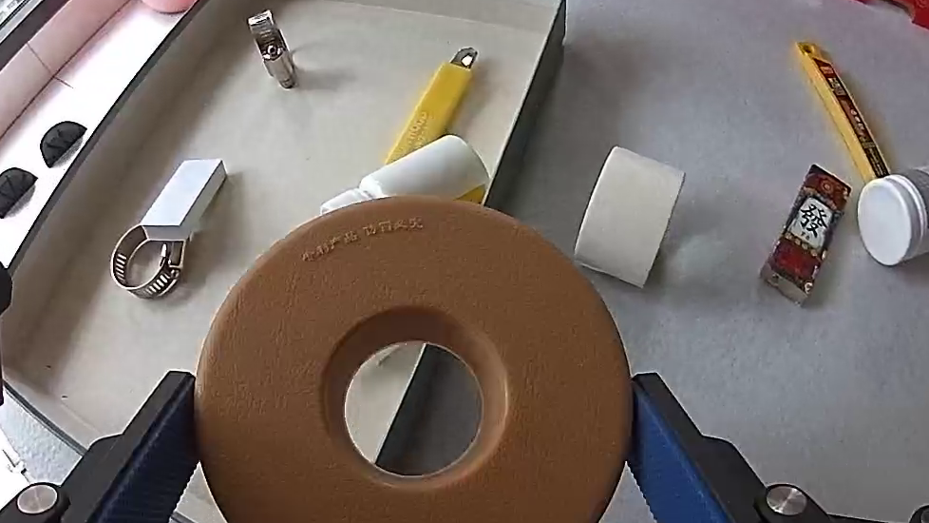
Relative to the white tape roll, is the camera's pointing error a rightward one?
No.
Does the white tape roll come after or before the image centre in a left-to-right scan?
After.
